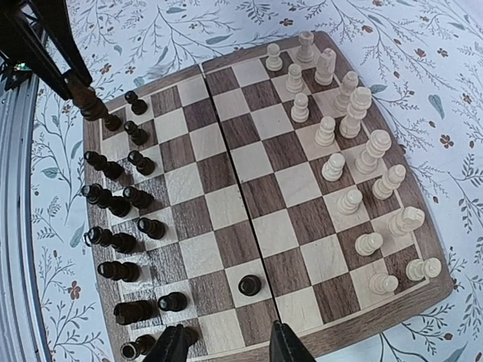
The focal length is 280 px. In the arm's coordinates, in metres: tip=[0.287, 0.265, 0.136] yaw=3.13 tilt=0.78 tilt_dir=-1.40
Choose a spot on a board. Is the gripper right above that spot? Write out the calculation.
Board: pixel (246, 202)
Spot straight below the gripper: (251, 310)
Offset right in the image ~ -0.001 m
Offset up in the image ~ 0.082 m
Image right, in the arm's axes = (cos(yaw), sin(yaw)) = (cos(3.13), sin(3.13)) = (-1.000, 0.012)
Image up, in the arm's axes = (-sin(yaw), cos(yaw)) = (-0.012, -1.000)
Move = offset right * image right + offset up * image up = -0.001 * (-1.000, 0.012) + 0.082 * (-0.012, -1.000) = (0.000, -0.082) m
Target = tip + move = (0.287, 0.265) + (0.000, -0.082) = (0.287, 0.183) m
Length of the move = sqrt(0.000**2 + (-0.082)**2) = 0.082 m
Lined up (within 0.02 m)? 0.082 >= 0.02, so no
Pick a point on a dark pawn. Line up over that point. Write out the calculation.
Dark pawn: pixel (144, 165)
Spot straight below the gripper: (251, 310)
Offset right in the image ~ -0.084 m
Offset up in the image ~ 0.117 m
Image right, in the arm's axes = (cos(yaw), sin(yaw)) = (cos(3.13), sin(3.13)) = (-1.000, 0.012)
Image up, in the arm's axes = (-sin(yaw), cos(yaw)) = (-0.012, -1.000)
Move = offset right * image right + offset up * image up = -0.084 * (-1.000, 0.012) + 0.117 * (-0.012, -1.000) = (0.083, -0.118) m
Target = tip + move = (0.287, 0.265) + (0.083, -0.118) = (0.370, 0.147) m
Length of the move = sqrt(0.083**2 + (-0.118)**2) = 0.144 m
Lined up before moving (within 0.02 m)? 0.144 >= 0.02, so no
